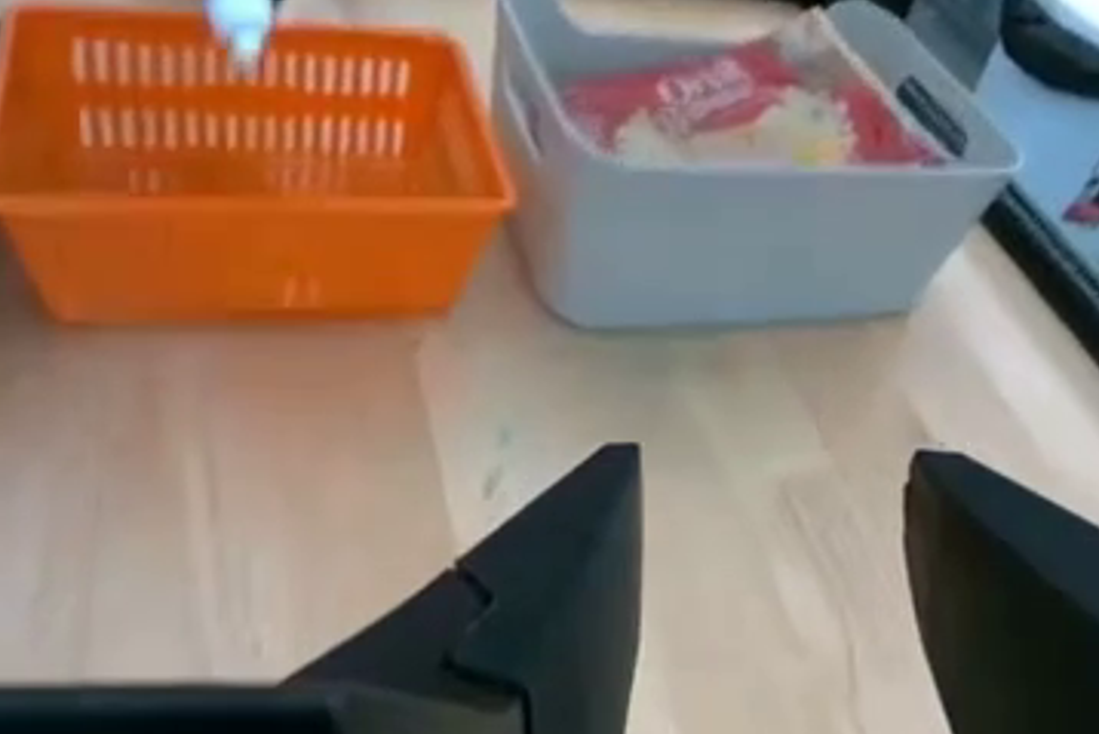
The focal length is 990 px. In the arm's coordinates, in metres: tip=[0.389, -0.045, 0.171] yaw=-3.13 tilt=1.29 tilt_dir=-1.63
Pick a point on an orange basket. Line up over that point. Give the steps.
Orange basket: at (240, 170)
Where the gripper would land: below the image
Error right in the image ≈ -0.148 m
Error up in the image ≈ 0.257 m
Image right, in the arm's axes = (cos(yaw), sin(yaw)) = (cos(-3.13), sin(-3.13)) = (-1.000, -0.012)
Image up, in the arm's axes = (-sin(yaw), cos(yaw)) = (0.012, -1.000)
Move = error right × image right + error up × image up = -0.148 × (-1.000, -0.012) + 0.257 × (0.012, -1.000) = (0.151, -0.255) m
Goal = tip + move = (0.389, -0.045) + (0.151, -0.255) = (0.540, -0.300) m
Length of the move = √(0.151² + (-0.255)²) = 0.296 m
Lined up already (within 0.02 m)? 0.296 ≥ 0.02, so no
